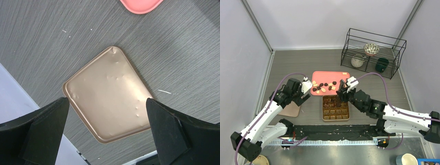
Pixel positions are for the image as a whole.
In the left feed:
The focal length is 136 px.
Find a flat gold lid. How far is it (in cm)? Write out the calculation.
Pixel: (108, 98)
Endpoints: (87, 63), (133, 133)
Size in pixels = √((133 - 87)² + (133 - 63)²) = 84 px
Actual size ≈ 19.1 cm
Depth = focal length × actual size / size in pixels = 136 × 19.1 / 84 = 30.9 cm
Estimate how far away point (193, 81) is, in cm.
23.0
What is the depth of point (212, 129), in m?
0.06
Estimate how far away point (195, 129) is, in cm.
6.6
